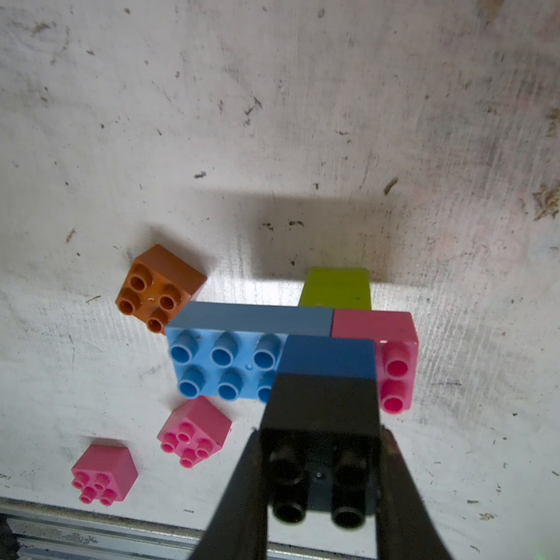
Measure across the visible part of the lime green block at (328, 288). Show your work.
Physical size ~ 3.2 cm
Endpoints: (303, 288), (370, 289)
Size in the image = sqrt((370 - 303)**2 + (289 - 288)**2) = 67 px
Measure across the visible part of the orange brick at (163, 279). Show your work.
Physical size ~ 3.6 cm
Endpoints: (137, 318), (178, 258)
Size in the image = sqrt((178 - 137)**2 + (318 - 258)**2) = 73 px
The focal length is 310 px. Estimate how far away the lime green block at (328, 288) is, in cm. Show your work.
Distance = focal length * physical size / size in the image = 310 * 3.2 / 67 = 14.8 cm
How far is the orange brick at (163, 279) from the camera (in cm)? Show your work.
Distance = focal length * physical size / size in the image = 310 * 3.6 / 73 = 15.3 cm
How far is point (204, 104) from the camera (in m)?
0.140
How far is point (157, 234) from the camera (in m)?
0.165
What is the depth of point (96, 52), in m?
0.135
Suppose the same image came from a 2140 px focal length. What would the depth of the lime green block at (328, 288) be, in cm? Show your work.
Distance = focal length * physical size / size in the image = 2140 * 3.2 / 67 = 102.2 cm
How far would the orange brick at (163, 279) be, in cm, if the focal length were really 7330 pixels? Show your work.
Distance = focal length * physical size / size in the image = 7330 * 3.6 / 73 = 361.5 cm
